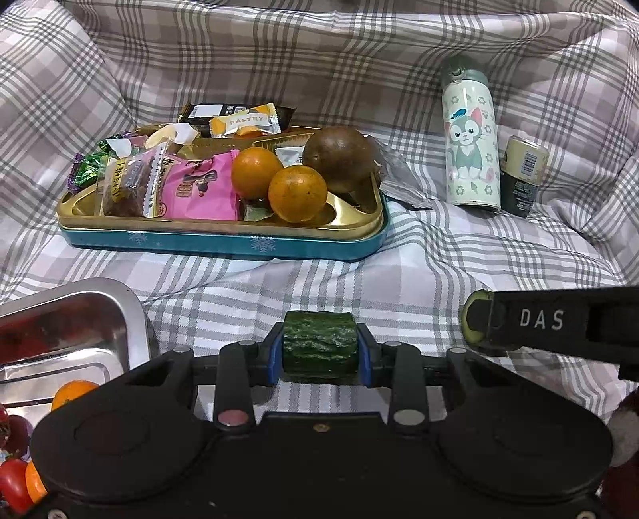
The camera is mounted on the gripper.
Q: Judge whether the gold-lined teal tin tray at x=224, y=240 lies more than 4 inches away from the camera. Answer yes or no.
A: Yes.
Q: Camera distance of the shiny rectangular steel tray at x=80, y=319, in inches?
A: 5.2 inches.
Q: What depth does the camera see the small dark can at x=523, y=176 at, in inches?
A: 10.9 inches.
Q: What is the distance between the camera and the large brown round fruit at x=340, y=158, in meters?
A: 0.221 meters.
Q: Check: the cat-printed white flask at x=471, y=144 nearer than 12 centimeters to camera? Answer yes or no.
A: No.
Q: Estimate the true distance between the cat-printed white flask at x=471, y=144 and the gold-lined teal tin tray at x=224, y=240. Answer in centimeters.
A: 25.8 centimeters.
